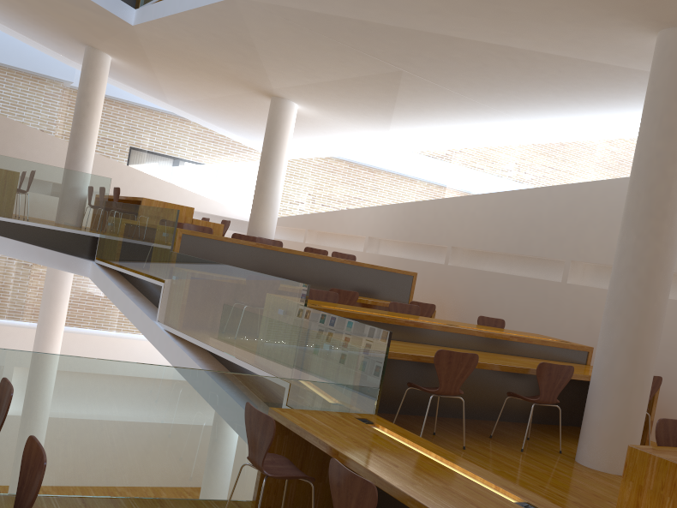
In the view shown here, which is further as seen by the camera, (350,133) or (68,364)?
(350,133)

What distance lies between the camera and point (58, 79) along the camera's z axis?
14.3 metres

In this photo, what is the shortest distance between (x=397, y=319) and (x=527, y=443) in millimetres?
1436

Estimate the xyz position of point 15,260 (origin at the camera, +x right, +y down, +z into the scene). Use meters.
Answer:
(-5.98, 0.13, 14.16)

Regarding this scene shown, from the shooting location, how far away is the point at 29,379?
399 centimetres

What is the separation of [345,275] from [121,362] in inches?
205

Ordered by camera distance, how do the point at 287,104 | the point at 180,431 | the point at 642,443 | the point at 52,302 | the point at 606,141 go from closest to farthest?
the point at 180,431 → the point at 642,443 → the point at 606,141 → the point at 287,104 → the point at 52,302

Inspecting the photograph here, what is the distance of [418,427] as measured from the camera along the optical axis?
19.2 ft

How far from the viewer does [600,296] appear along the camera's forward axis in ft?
26.5

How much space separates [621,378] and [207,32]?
6418 millimetres

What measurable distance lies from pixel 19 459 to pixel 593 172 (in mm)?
6811

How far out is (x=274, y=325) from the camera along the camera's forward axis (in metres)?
6.11

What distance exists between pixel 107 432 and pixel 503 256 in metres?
6.66

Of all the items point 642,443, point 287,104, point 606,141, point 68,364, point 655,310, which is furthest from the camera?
point 287,104

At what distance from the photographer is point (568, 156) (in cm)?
900

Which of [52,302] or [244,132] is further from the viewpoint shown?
[244,132]

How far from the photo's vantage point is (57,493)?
4091 mm

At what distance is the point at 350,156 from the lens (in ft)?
44.5

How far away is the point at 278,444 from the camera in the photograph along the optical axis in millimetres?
4487

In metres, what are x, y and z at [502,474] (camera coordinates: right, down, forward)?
(1.06, 1.42, 4.84)

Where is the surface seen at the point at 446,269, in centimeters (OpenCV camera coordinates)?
(149, 21, 1044)

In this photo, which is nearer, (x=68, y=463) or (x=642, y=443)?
(x=68, y=463)

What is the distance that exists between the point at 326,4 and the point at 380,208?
5.36 meters
